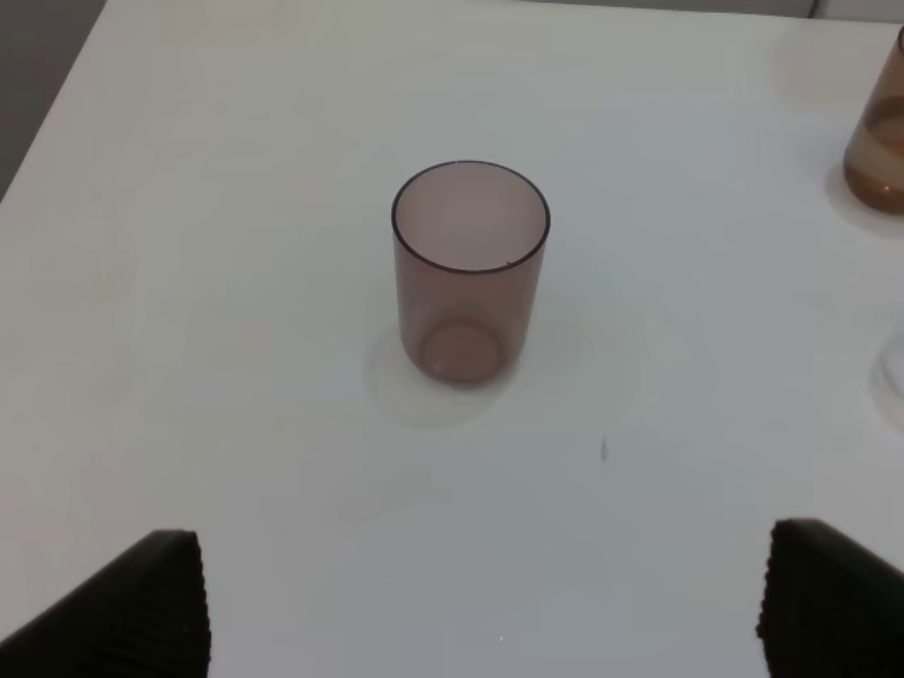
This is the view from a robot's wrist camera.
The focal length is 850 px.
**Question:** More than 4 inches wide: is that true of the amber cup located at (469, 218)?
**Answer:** nope

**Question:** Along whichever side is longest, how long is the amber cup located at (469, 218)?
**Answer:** Probably 4.1 inches.

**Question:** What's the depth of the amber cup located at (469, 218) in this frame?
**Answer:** 15.3 inches.

